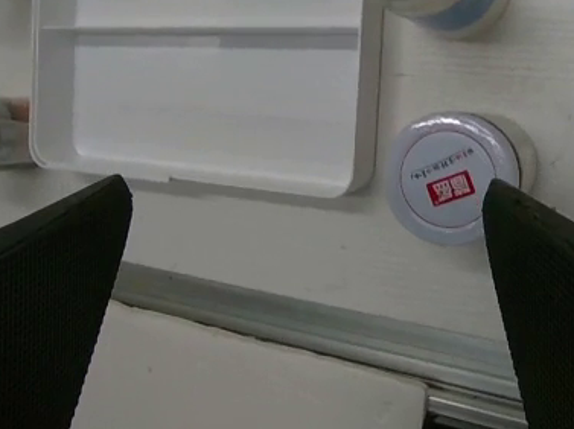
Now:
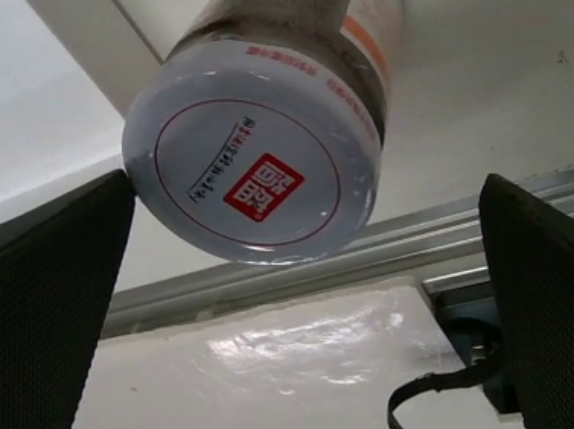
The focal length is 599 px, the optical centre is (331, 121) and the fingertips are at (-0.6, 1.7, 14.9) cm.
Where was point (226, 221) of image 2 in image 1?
[418, 197]
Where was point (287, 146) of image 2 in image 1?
[477, 172]
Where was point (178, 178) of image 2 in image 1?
[413, 163]
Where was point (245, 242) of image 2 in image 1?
[418, 215]
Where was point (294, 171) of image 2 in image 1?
[473, 186]
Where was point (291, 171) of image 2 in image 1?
[471, 186]
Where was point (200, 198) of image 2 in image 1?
[415, 178]
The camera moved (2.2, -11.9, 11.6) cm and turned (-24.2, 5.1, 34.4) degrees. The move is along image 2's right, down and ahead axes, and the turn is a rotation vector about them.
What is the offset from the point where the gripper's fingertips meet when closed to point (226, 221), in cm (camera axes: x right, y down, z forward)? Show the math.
Same point in image 1: (418, 197)
Lens distortion: small
Corrected for the turn = (418, 197) rotated by (24.2, -5.1, -34.4) degrees = (321, -96)
Parallax in y = -96 - 221 = -317 px
Pixels from centre = -96 - 121 = -217 px
Depth = (focal length × move down - pixels from centre × move ahead) / parallax = (599 × (-11.9) - (-217) × 11.6) / (-317) = (-7128.1 - (-2517.2)) / (-317) = -4610.9 / (-317) = 14.5 cm
Right of the camera = (x - centre x) × depth / focal length = (226 - 331) × 14.5 / 599 = -2.5 cm
Down from the camera = (y - centre y) × depth / focal length = (221 - 121) × 14.5 / 599 = 2.4 cm
From the fingertips = (right, down, depth) - fingertips = (-2.5, 2.4, 14.5) - (-0.6, 1.7, 14.9) = (-1.9, 0.7, -0.4) cm
Would the fingertips close on that exact spot? yes
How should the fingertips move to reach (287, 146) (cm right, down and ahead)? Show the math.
Same point in image 1: (477, 172)
Lens distortion: small
Corrected for the turn = (477, 172) rotated by (24.2, -5.1, -34.4) degrees = (359, -157)
Parallax in y = -157 - 146 = -303 px
Pixels from centre = -157 - 121 = -278 px
Depth = (focal length × move down - pixels from centre × move ahead) / parallax = (599 × (-11.9) - (-278) × 11.6) / (-303) = (-7128.1 - (-3224.8)) / (-303) = -3903.3 / (-303) = 12.9 cm
Right of the camera = (x - centre x) × depth / focal length = (287 - 331) × 12.9 / 599 = -0.9 cm
Down from the camera = (y - centre y) × depth / focal length = (146 - 121) × 12.9 / 599 = 0.5 cm
From the fingertips = (right, down, depth) - fingertips = (-0.9, 0.5, 12.9) - (-0.6, 1.7, 14.9) = (-0.3, -1.2, -2.0) cm
Would the fingertips close on that exact spot? no
